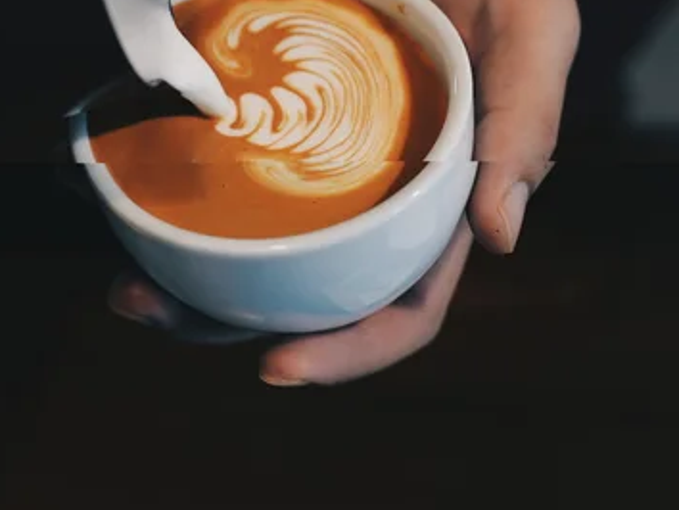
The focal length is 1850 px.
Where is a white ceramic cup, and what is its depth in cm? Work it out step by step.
Position in the image: (348, 246)
Endpoints: (221, 319), (440, 12)
Apparent size = sqrt((440 - 221)^2 + (319 - 12)^2) = 377 px
True size: about 9.2 cm
Distance from the camera = focal length * true size / apparent size = 1850 * 9.2 / 377 = 45.1 cm
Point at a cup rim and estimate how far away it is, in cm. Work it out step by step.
Position in the image: (374, 211)
Endpoints: (117, 215), (459, 35)
Apparent size = sqrt((459 - 117)^2 + (215 - 35)^2) = 386 px
True size: about 9.5 cm
Distance from the camera = focal length * true size / apparent size = 1850 * 9.5 / 386 = 45.5 cm
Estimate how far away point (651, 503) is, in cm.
62.3
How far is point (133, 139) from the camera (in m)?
0.47
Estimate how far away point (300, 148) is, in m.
0.47
